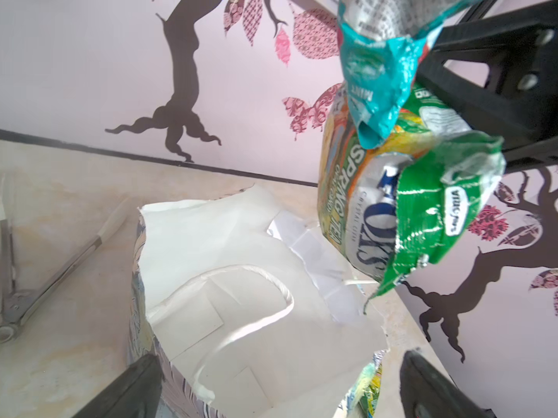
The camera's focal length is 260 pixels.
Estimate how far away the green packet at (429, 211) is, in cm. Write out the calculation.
Real size ~ 3.7 cm
Edges: (397, 186), (460, 235)
Size in pixels = sqrt((460 - 397)**2 + (235 - 186)**2) = 80 px
Distance = focal length * real size / size in pixels = 260 * 3.7 / 80 = 12.0 cm
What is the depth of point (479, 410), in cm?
6.6
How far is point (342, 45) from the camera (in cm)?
11.5
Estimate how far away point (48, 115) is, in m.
0.479
